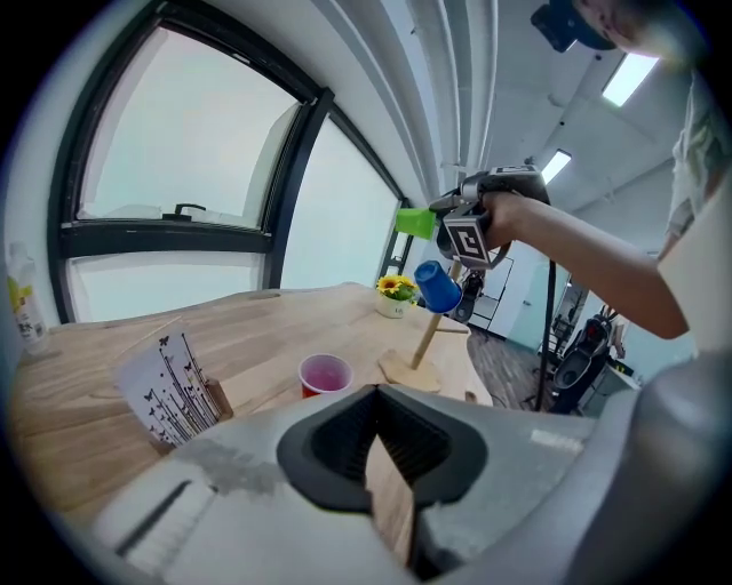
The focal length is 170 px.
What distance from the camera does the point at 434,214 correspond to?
0.301 meters

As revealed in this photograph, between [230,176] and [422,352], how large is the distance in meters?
0.980

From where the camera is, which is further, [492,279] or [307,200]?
[492,279]

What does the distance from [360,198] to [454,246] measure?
55.54 inches

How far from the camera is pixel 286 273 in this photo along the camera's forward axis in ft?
3.279

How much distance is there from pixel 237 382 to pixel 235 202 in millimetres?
790

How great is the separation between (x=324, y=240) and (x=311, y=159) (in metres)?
0.541

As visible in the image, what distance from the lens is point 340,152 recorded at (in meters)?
0.961

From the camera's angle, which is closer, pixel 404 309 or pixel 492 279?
pixel 404 309

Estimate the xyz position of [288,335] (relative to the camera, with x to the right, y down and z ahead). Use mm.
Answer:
(-198, 92, 387)

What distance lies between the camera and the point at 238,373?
0.772 feet

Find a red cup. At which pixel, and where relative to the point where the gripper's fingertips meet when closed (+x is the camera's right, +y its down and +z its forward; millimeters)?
[325,375], offset (-78, 67, 137)

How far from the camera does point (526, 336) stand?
2.855 m

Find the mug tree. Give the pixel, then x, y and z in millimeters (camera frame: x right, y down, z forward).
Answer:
(424, 343), at (118, 103, 366)

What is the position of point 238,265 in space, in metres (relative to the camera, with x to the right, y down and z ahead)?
(-0.639, -0.151, 0.707)

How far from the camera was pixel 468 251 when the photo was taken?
0.190 meters

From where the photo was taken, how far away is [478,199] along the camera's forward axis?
0.174 metres

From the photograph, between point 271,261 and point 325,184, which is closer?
point 271,261

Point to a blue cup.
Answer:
(436, 285)

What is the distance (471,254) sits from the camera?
188 millimetres
